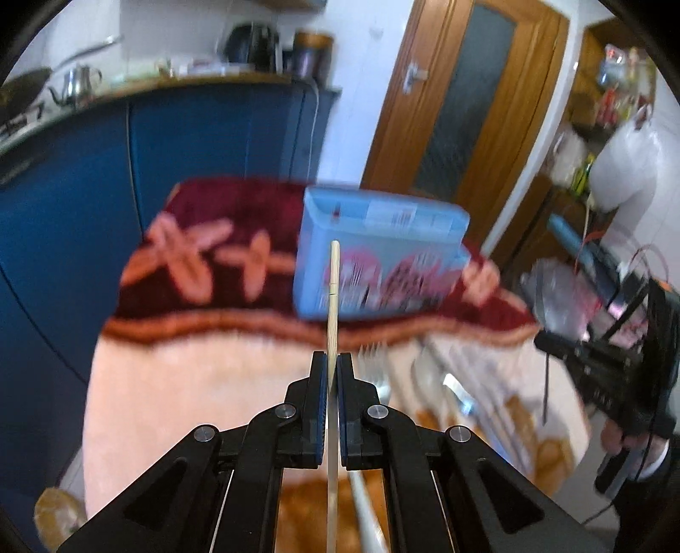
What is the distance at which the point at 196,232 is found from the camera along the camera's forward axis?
0.308 m

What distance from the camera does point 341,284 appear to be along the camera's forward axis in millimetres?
240

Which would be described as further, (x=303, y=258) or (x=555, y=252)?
(x=555, y=252)

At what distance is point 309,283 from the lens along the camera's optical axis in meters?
0.238

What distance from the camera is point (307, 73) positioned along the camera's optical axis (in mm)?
988

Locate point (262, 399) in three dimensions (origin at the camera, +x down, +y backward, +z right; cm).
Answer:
(8.4, -18.6, -5.5)

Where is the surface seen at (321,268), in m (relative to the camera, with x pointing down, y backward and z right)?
(-0.019, -0.224, -0.011)

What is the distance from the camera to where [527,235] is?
581mm

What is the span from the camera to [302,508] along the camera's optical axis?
13.4 cm

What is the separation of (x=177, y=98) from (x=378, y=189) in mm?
1214

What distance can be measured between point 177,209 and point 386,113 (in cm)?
128.0

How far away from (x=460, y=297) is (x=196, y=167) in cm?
74.5

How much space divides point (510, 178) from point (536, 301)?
110.5cm

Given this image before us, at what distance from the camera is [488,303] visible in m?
0.337

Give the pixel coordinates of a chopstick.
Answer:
(334,293)

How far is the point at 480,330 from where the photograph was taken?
297mm

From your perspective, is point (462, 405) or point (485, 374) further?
point (485, 374)

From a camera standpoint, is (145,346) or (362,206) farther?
(362,206)
